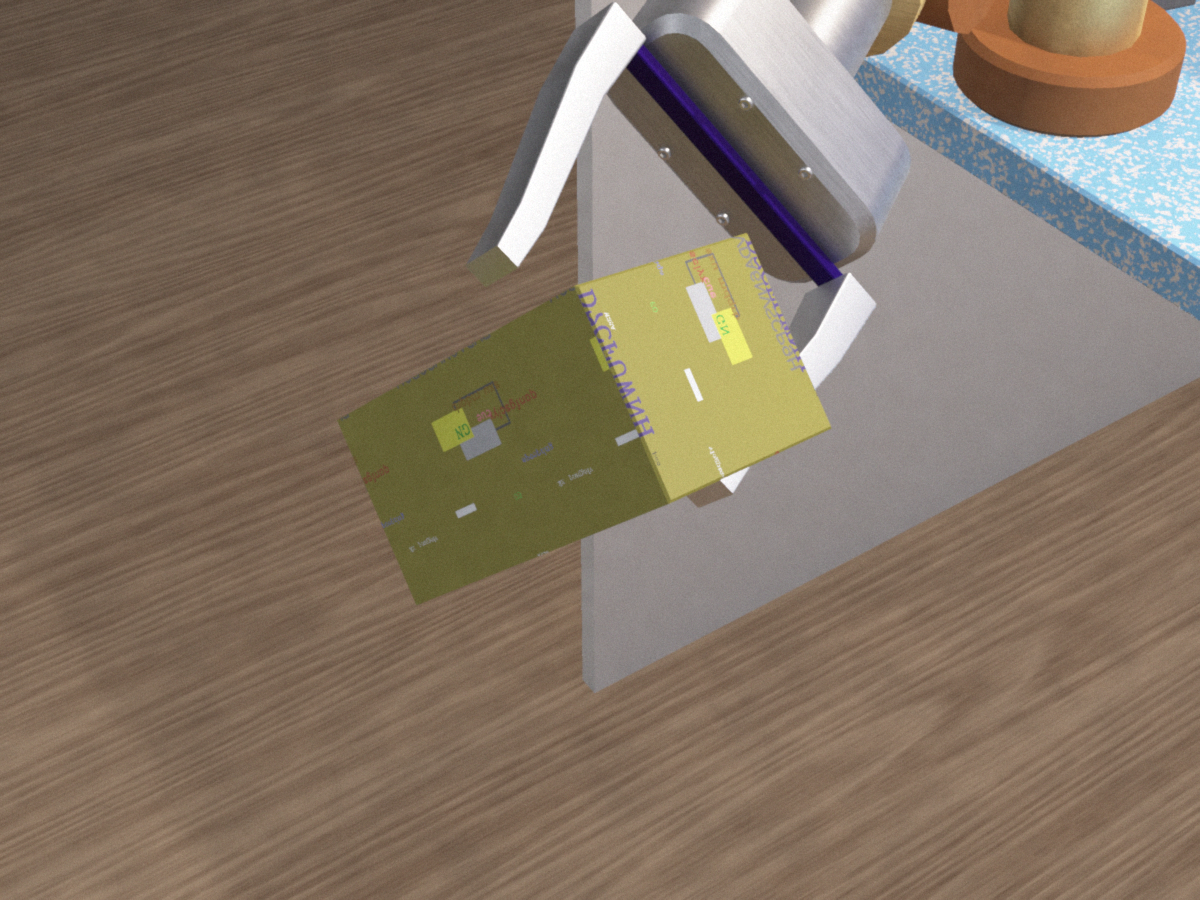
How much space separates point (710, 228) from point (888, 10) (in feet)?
2.125

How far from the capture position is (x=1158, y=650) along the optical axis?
1668 millimetres

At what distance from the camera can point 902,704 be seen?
63.70 inches

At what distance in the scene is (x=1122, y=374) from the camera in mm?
1870

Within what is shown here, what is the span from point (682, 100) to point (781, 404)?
6.09 inches

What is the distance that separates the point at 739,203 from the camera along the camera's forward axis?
2.158 feet

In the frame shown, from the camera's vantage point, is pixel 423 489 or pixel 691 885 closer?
pixel 423 489

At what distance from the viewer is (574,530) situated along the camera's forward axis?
0.511m

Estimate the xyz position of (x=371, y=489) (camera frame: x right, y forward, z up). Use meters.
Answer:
(-0.074, 0.569, -0.013)

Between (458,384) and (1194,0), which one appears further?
(1194,0)

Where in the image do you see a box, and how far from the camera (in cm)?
(583, 416), 49.5 cm

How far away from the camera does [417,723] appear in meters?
1.601

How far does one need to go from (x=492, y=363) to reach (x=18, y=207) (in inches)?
74.09

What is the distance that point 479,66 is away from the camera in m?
2.505

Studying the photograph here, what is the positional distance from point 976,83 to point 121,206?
5.094ft

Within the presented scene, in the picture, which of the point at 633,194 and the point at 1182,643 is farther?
the point at 1182,643

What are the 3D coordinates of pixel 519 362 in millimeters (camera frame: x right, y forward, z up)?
(-23, 507, 25)

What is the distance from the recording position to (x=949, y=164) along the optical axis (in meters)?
1.491
